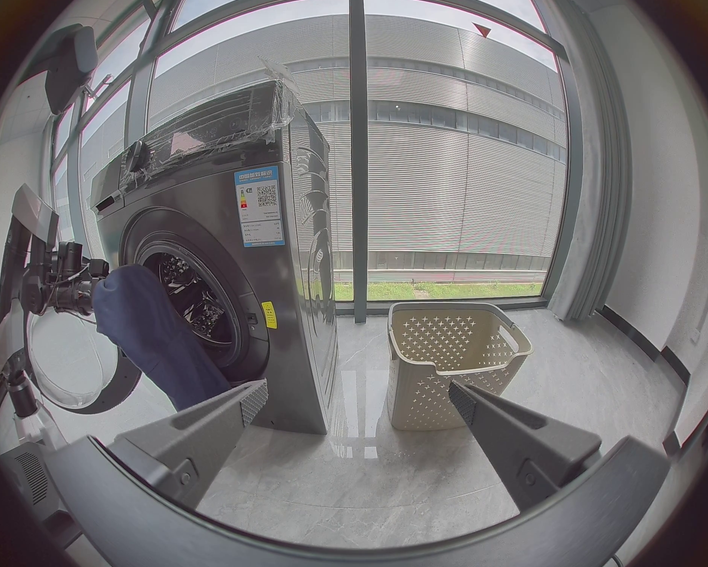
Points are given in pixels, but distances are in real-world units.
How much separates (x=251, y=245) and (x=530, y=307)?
5.717 feet

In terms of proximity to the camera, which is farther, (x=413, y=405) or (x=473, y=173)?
(x=473, y=173)

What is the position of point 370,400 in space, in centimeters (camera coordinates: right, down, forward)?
(6.0, 42.8, 65.6)

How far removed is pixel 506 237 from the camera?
0.991m

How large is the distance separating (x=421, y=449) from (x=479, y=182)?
119.6 cm

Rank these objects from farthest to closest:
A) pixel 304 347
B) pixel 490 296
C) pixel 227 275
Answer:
pixel 490 296 → pixel 304 347 → pixel 227 275

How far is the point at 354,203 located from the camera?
81.5cm

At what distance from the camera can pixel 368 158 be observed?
2.679 feet

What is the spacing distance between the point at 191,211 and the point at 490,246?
1.331m

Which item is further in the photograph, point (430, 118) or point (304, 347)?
point (430, 118)

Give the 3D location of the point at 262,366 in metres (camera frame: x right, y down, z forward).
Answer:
(-0.199, 0.181, 0.387)

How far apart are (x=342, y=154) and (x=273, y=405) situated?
975 millimetres

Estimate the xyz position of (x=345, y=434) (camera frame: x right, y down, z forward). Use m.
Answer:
(-0.027, 0.483, 0.535)

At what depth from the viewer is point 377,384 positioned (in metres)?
0.719

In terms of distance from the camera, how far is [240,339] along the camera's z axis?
36.2cm

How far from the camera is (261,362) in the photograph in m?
0.384

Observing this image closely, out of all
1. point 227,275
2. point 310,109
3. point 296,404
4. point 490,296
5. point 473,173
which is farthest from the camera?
point 490,296

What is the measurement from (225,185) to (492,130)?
3.963 feet

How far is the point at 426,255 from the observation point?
1062 millimetres

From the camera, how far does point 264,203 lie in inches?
9.58

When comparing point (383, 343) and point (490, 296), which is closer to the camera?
point (383, 343)

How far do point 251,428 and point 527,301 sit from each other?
1.794 meters

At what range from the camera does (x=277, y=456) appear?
45.2 centimetres
